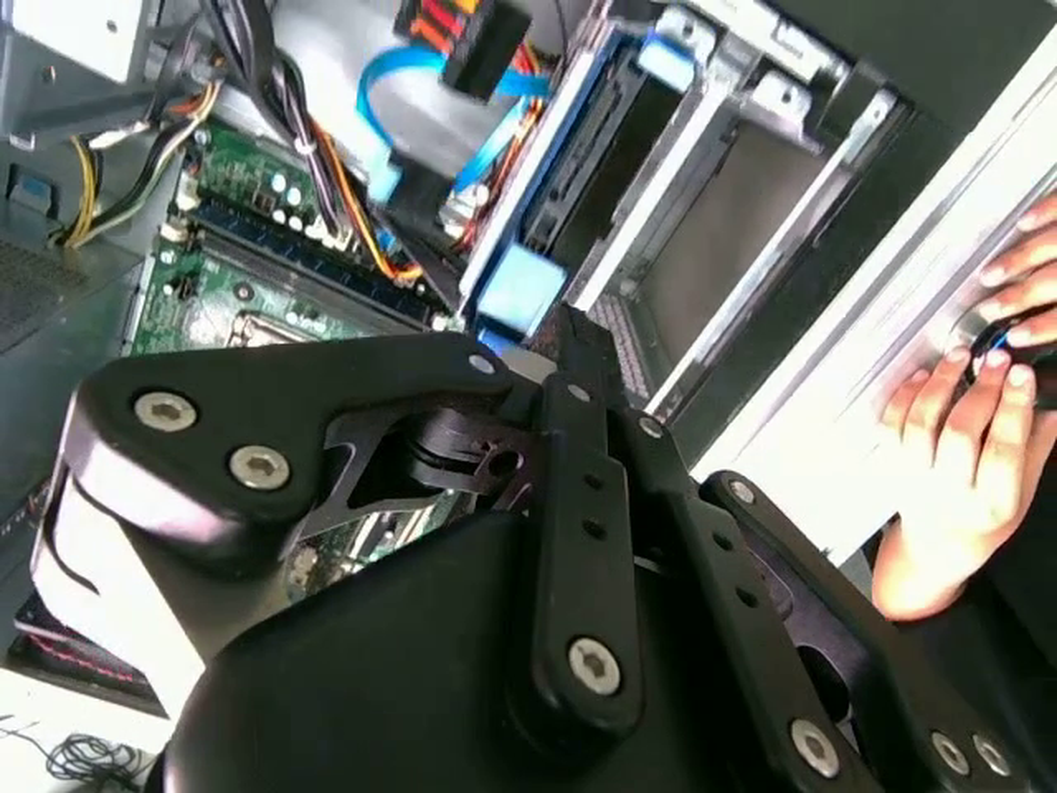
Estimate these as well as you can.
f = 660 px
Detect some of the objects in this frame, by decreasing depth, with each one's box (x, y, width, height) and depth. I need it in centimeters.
1. green motherboard: [127, 245, 246, 110], 37.7 cm
2. green motherboard: [198, 124, 154, 127], 34.0 cm
3. black cable: [91, 119, 102, 109], 33.5 cm
4. black cable: [144, 13, 57, 113], 25.3 cm
5. black cable: [201, 0, 141, 236], 21.9 cm

